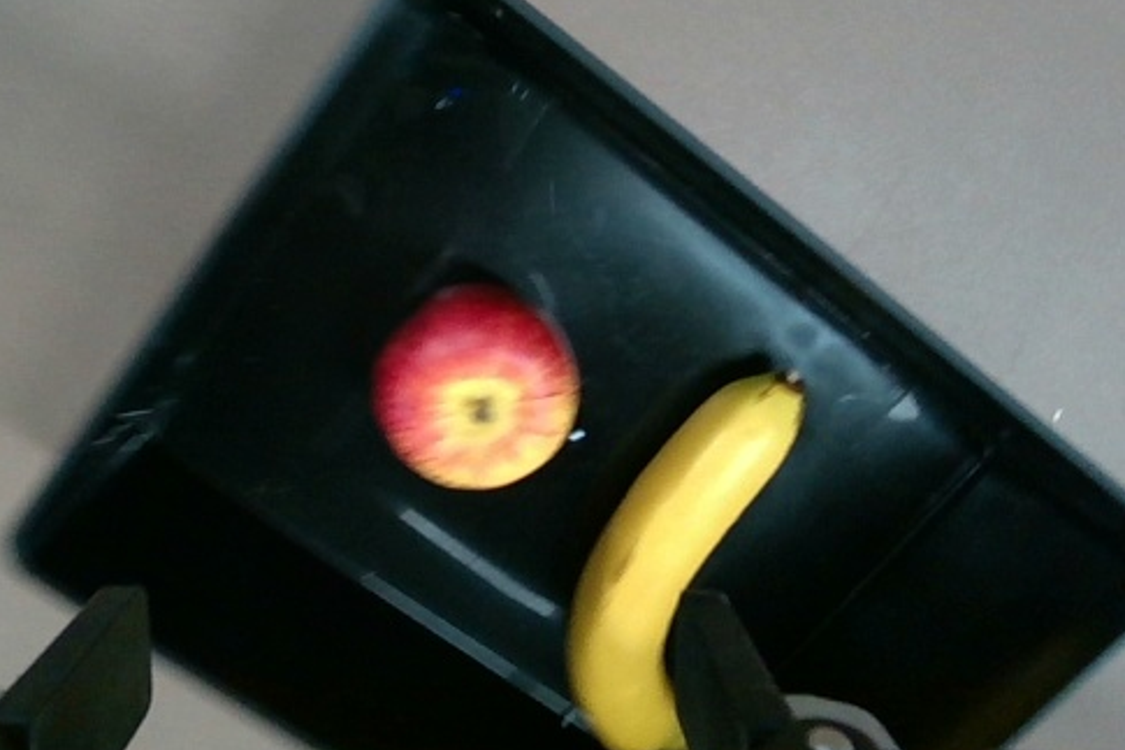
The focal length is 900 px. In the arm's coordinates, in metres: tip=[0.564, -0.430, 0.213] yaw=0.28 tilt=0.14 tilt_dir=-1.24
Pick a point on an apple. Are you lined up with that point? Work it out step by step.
Apple: pixel (474, 375)
Where the gripper would land: (435, 386)
Offset right in the picture ≈ 0.014 m
Offset up in the picture ≈ 0.004 m
Picture right, in the arm's axes = (cos(yaw), sin(yaw)) = (cos(0.28), sin(0.28)) = (0.961, 0.276)
Picture up, in the arm's axes = (-sin(yaw), cos(yaw)) = (-0.276, 0.961)
Move = offset right × picture right + offset up × picture up = 0.014 × (0.961, 0.276) + 0.004 × (-0.276, 0.961) = (0.012, 0.008) m
New position = tip + move = (0.564, -0.430) + (0.012, 0.008) = (0.576, -0.422) m
Distance to move = √(0.012² + 0.008²) = 0.014 m
Lined up (within 0.02 m)? 0.014 < 0.02, so yes
